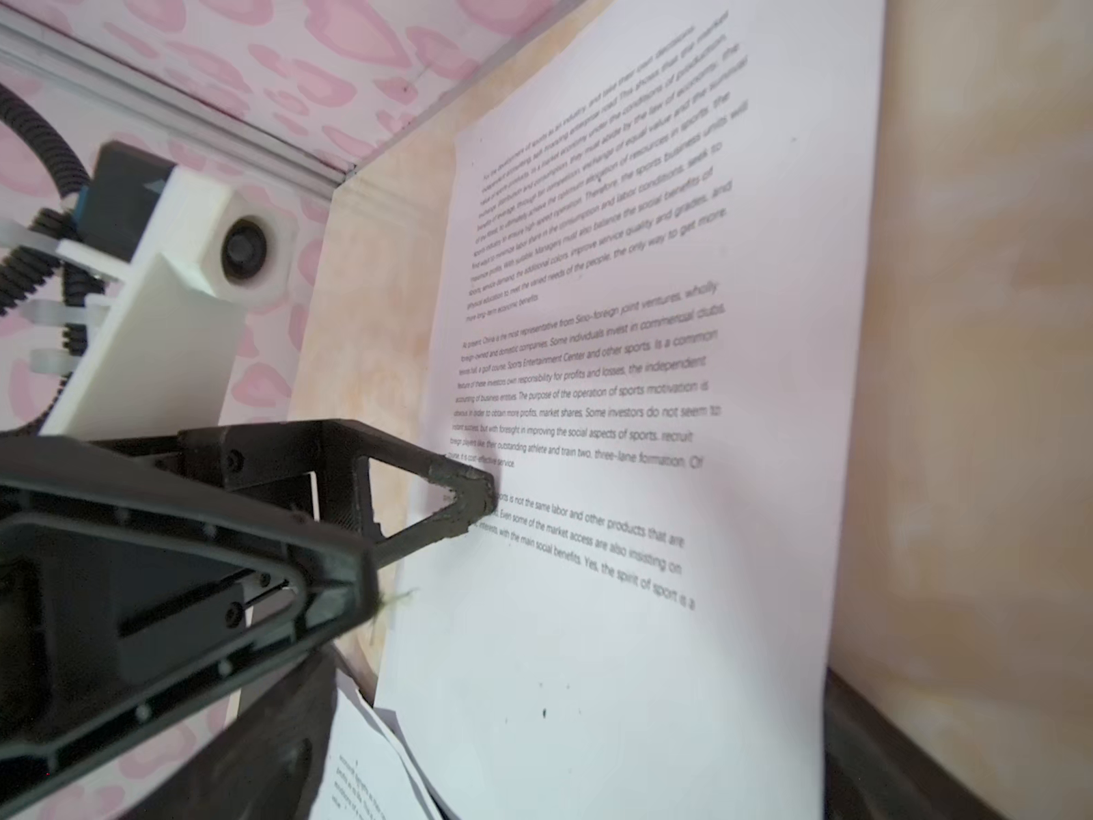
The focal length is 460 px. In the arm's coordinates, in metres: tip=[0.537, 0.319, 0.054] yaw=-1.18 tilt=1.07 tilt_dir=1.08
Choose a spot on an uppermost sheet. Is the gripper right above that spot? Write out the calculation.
Uppermost sheet: at (602, 670)
Spot straight below the gripper: (668, 647)
Gap right in the image ≈ -0.024 m
Gap up in the image ≈ -0.008 m
Image right, in the arm's axes = (cos(yaw), sin(yaw)) = (cos(-1.18), sin(-1.18)) = (0.381, -0.925)
Image up, in the arm's axes = (-sin(yaw), cos(yaw)) = (0.925, 0.381)
Move = gap right × image right + gap up × image up = -0.024 × (0.381, -0.925) + (-0.008) × (0.925, 0.381) = (-0.017, 0.019) m
New position = tip + move = (0.537, 0.319) + (-0.017, 0.019) = (0.520, 0.338) m
Distance to move = √((-0.017)² + 0.019²) = 0.025 m
Lined up (within 0.02 m)? 0.025 ≥ 0.02, so no
